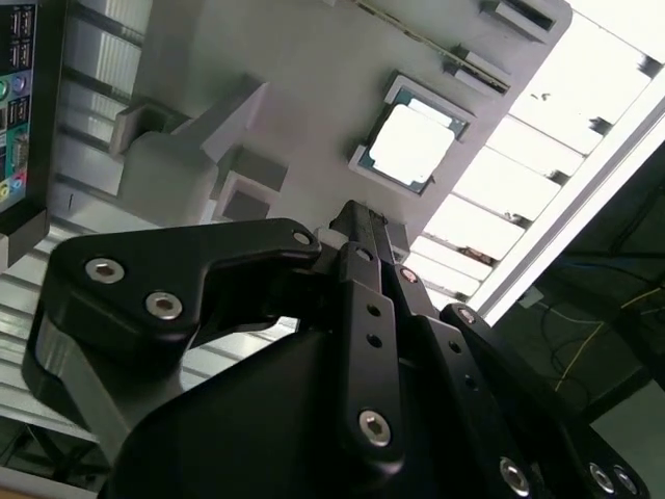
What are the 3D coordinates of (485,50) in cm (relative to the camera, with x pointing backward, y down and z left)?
(-23.9, -11.5, -9.1)

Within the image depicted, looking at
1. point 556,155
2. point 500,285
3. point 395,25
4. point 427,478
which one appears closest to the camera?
point 427,478

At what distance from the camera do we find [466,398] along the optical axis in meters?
0.077

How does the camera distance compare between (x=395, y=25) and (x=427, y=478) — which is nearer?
(x=427, y=478)

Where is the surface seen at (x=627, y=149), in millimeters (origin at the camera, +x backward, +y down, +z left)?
(-273, -66, -199)

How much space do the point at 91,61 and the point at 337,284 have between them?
251mm

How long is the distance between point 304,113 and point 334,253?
16.3 cm

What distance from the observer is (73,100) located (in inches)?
10.66

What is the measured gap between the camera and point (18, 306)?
0.372 m

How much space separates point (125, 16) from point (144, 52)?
22mm

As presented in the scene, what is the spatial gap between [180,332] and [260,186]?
0.622ft

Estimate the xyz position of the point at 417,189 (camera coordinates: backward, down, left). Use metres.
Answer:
(-0.276, -0.039, -0.058)

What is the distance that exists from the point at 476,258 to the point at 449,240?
0.030 m

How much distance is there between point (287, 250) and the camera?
0.104 m

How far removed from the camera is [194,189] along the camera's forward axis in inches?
5.62

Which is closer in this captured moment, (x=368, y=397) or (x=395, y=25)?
(x=368, y=397)

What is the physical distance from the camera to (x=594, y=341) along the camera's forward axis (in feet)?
4.757

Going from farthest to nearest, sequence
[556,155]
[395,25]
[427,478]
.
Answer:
[556,155]
[395,25]
[427,478]

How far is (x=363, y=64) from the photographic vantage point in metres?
0.246

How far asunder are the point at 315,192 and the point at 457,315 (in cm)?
19.2

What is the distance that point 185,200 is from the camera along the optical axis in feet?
0.473

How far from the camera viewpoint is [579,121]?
26.6 centimetres

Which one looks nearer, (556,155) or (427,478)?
(427,478)
